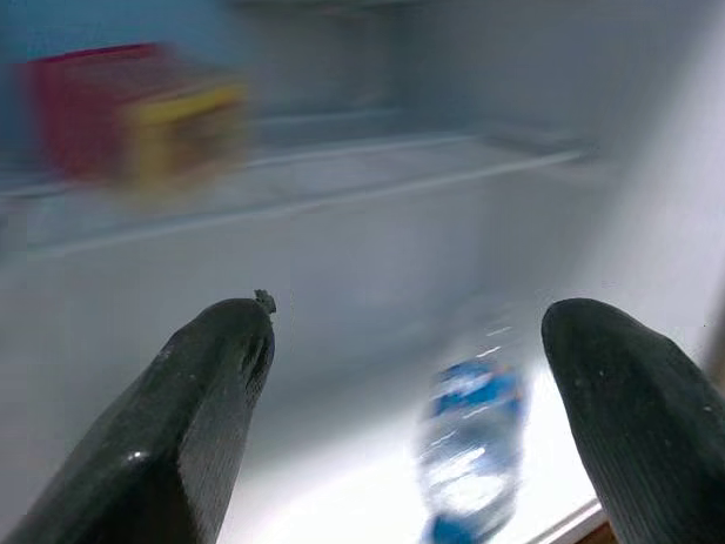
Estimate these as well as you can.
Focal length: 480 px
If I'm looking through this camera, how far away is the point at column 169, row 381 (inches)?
2.6 inches from the camera.
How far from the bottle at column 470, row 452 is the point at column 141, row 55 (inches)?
Around 11.1 inches.
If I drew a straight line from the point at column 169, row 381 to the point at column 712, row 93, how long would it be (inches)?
Looks like 10.7 inches.
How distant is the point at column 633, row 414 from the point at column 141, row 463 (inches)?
2.6 inches
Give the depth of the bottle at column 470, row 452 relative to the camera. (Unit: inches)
That's 11.3 inches.
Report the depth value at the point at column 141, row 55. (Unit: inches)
The camera is 9.3 inches from the point at column 141, row 55.
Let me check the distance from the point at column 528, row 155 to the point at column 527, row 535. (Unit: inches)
Approximately 9.1 inches.
